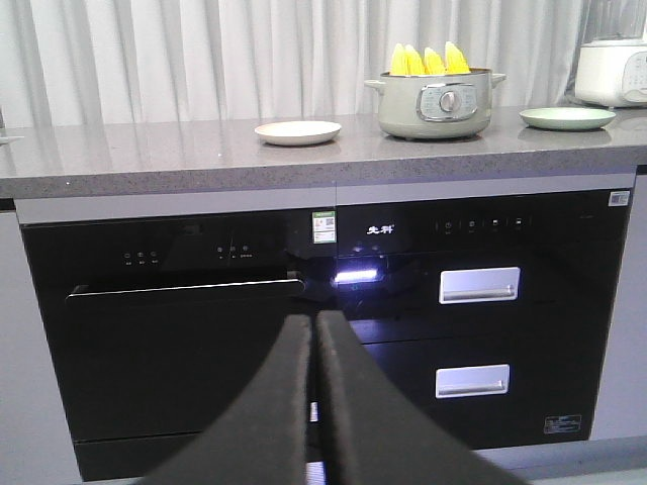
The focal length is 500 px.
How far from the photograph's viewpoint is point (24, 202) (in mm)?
920

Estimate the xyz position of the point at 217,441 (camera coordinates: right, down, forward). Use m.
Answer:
(-0.013, 0.030, 0.068)

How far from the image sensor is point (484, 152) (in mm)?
952

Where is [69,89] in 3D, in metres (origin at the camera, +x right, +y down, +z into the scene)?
(-0.712, -0.392, 1.487)

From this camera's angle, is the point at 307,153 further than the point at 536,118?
No

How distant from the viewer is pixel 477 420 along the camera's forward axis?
3.866ft

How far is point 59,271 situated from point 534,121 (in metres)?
1.05

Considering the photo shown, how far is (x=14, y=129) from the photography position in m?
1.49

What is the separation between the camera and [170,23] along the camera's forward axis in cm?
144.7

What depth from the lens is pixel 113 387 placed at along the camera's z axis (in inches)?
41.63

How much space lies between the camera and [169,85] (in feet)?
4.90

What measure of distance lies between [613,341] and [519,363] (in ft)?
0.69

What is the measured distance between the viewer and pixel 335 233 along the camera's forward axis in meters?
0.99

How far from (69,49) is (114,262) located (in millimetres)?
819

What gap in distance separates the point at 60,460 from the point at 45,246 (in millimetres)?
511

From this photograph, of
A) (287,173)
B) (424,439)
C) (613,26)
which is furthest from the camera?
(613,26)

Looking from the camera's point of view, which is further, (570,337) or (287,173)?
(570,337)
